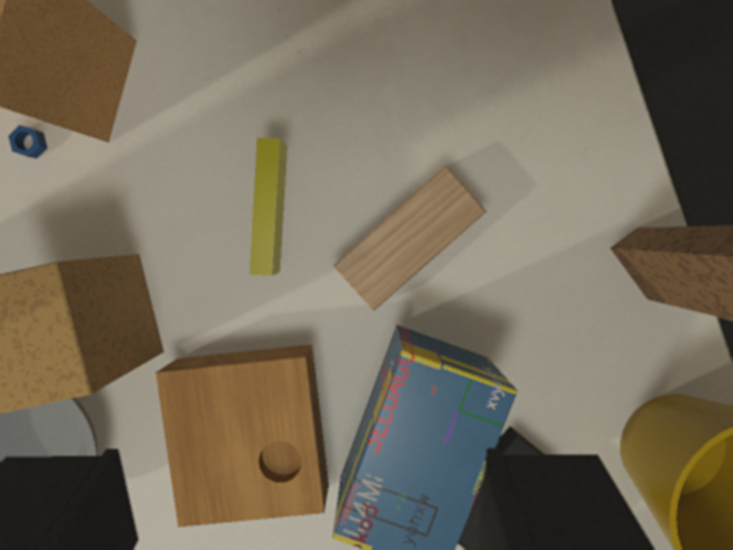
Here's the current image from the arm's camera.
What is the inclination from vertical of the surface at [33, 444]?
90 degrees.

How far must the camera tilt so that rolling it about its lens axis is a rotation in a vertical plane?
85 degrees.

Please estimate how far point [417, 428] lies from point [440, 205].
5 inches.

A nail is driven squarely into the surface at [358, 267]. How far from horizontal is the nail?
90 degrees.

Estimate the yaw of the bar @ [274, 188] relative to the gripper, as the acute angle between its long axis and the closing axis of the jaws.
85 degrees.

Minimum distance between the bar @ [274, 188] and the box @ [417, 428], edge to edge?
3 inches.

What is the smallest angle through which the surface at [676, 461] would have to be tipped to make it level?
80 degrees.

